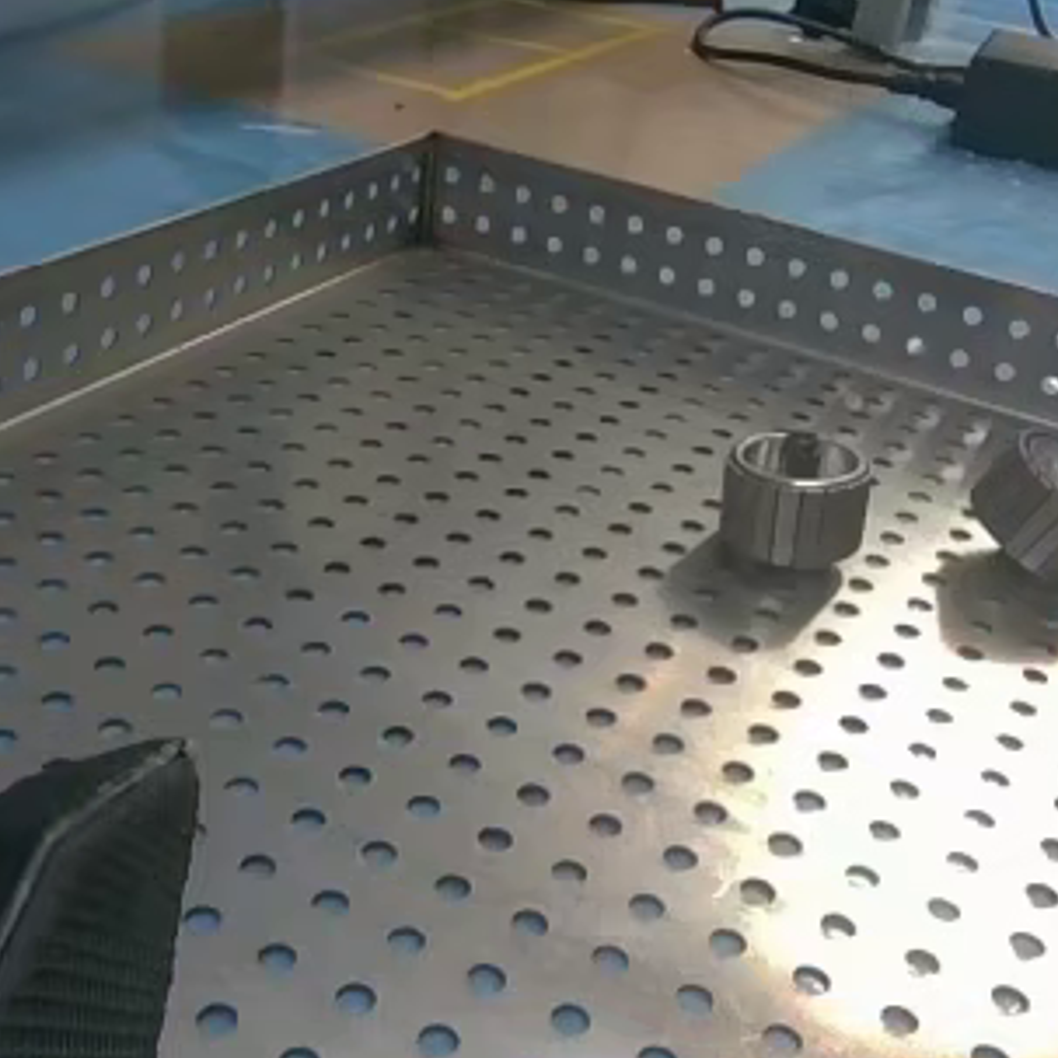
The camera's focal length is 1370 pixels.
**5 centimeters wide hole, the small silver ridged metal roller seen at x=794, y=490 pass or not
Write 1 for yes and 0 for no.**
1

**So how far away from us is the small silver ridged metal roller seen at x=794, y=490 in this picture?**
31.9 centimeters

